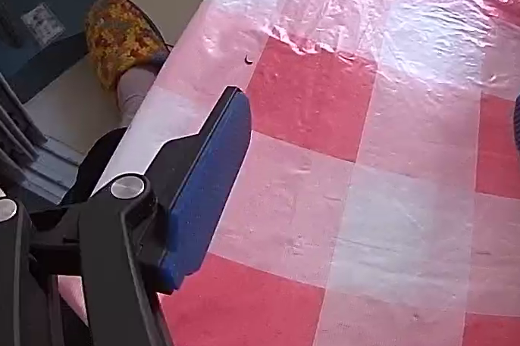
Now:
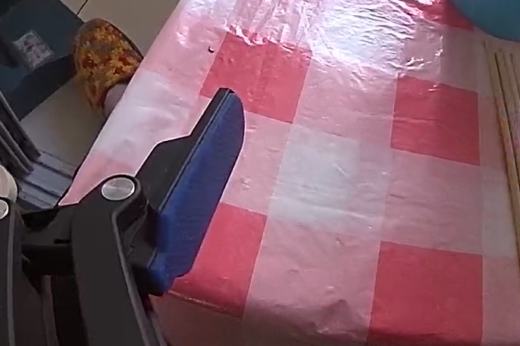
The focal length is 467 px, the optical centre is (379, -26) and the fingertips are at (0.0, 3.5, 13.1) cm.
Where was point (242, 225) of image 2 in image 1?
[293, 302]
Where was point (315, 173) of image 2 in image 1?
[385, 227]
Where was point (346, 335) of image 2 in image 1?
out of view
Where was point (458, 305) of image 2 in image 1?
out of view
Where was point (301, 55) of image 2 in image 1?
[363, 69]
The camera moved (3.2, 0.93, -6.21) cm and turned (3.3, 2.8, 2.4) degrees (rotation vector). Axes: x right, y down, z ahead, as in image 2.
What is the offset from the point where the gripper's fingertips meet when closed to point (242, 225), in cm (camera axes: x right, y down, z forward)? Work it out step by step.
Same point in image 1: (293, 302)
Lens distortion: too large to triangulate
Depth by eye ≈ 18.9 cm
Right of the camera ≈ -6.4 cm
Down from the camera ≈ 11.8 cm
From the fingertips = (right, down, depth) - fingertips = (-6.4, 11.8, 18.9) - (0.0, 3.5, 13.1) = (-6.4, 8.3, 5.8) cm
Is that point where the fingertips would close? no
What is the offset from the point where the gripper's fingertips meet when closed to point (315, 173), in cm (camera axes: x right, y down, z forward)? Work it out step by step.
Same point in image 1: (385, 227)
Lens distortion: too large to triangulate
Depth by eye ≈ 22.4 cm
Right of the camera ≈ -3.3 cm
Down from the camera ≈ 10.3 cm
From the fingertips = (right, down, depth) - fingertips = (-3.3, 10.3, 22.4) - (0.0, 3.5, 13.1) = (-3.3, 6.8, 9.3) cm
Is that point where the fingertips would close? no
